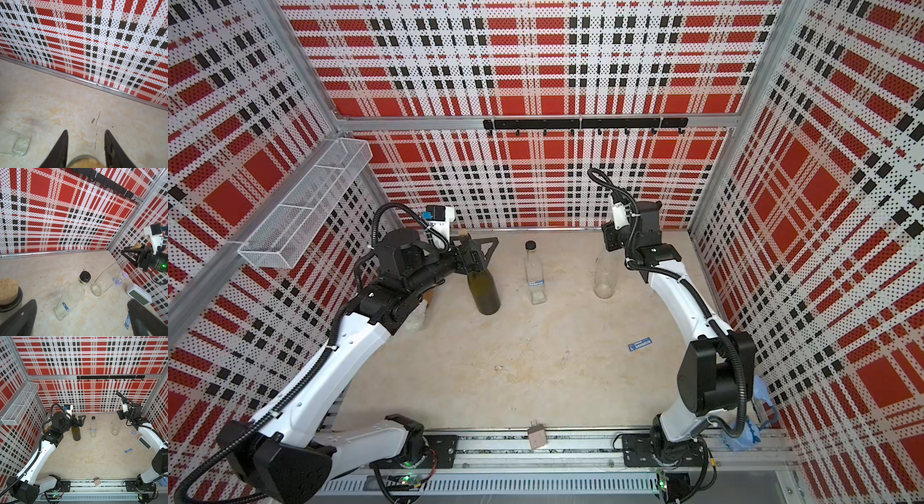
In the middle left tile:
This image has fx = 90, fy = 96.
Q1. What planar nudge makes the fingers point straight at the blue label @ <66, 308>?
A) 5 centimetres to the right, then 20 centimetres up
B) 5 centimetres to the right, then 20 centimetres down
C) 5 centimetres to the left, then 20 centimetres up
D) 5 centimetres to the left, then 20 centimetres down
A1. D

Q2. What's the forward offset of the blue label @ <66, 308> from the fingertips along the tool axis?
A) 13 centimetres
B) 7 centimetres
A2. A

